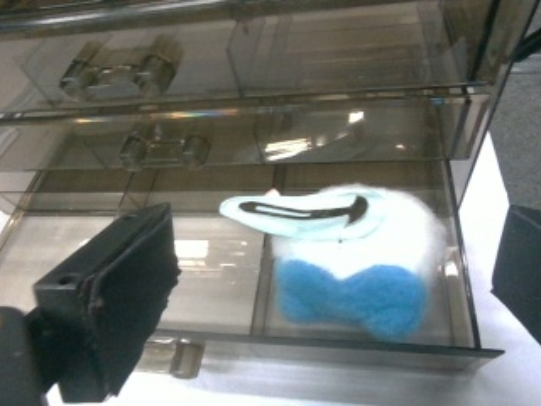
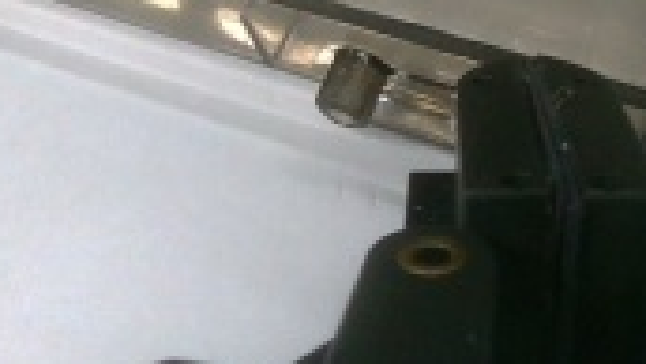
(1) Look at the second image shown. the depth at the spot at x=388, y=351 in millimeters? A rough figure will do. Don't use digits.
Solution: sixty-two millimetres
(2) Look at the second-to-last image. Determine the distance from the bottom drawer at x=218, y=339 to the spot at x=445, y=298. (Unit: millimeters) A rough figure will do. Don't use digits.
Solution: eighty-eight millimetres
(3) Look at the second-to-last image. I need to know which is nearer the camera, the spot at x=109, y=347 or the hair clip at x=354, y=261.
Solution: the spot at x=109, y=347
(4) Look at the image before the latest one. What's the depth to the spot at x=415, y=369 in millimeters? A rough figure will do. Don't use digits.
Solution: one hundred twenty-nine millimetres
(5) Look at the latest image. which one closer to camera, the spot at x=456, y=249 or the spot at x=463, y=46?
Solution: the spot at x=456, y=249
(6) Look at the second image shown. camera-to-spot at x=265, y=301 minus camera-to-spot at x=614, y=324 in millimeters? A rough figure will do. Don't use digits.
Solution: sixty-eight millimetres
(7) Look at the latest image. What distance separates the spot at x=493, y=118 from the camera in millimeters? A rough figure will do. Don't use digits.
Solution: eighty-five millimetres
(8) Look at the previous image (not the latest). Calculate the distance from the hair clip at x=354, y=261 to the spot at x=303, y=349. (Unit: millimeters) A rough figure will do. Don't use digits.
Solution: thirty-four millimetres
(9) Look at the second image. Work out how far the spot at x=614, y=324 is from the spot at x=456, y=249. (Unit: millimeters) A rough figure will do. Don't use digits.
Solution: eighteen millimetres
